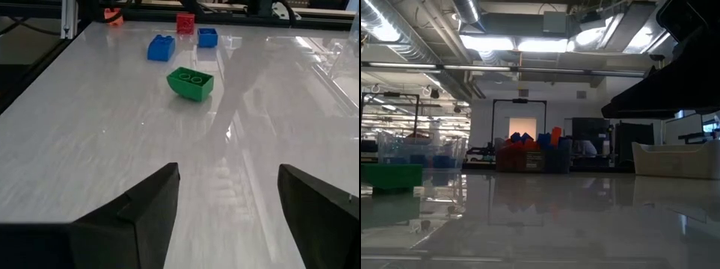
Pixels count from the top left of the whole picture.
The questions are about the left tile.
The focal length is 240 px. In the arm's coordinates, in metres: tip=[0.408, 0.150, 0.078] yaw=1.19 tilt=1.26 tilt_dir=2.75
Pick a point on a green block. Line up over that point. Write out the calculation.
Green block: at (190, 82)
Spot straight below the gripper: (217, 255)
Gap right in the picture ≈ -0.026 m
Gap up in the picture ≈ 0.183 m
Picture right, in the arm's axes = (cos(yaw), sin(yaw)) = (cos(1.19), sin(1.19)) = (0.372, 0.928)
Picture up, in the arm's axes = (-sin(yaw), cos(yaw)) = (-0.928, 0.372)
Move = gap right × picture right + gap up × picture up = -0.026 × (0.372, 0.928) + 0.183 × (-0.928, 0.372) = (-0.179, 0.044) m
Target = tip + move = (0.408, 0.150) + (-0.179, 0.044) = (0.229, 0.194) m
Length of the move = √((-0.179)² + 0.044²) = 0.184 m
Lined up already (within 0.02 m)? 0.184 ≥ 0.02, so no
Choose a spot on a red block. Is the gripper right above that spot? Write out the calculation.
Red block: at (184, 22)
Spot straight below the gripper: (217, 255)
Gap right in the picture ≈ -0.047 m
Gap up in the picture ≈ 0.408 m
Picture right, in the arm's axes = (cos(yaw), sin(yaw)) = (cos(1.19), sin(1.19)) = (0.372, 0.928)
Picture up, in the arm's axes = (-sin(yaw), cos(yaw)) = (-0.928, 0.372)
Move = gap right × picture right + gap up × picture up = -0.047 × (0.372, 0.928) + 0.408 × (-0.928, 0.372) = (-0.396, 0.108) m
Target = tip + move = (0.408, 0.150) + (-0.396, 0.108) = (0.012, 0.258) m
Length of the move = √((-0.396)² + 0.108²) = 0.410 m
Lined up (within 0.02 m)? 0.410 ≥ 0.02, so no
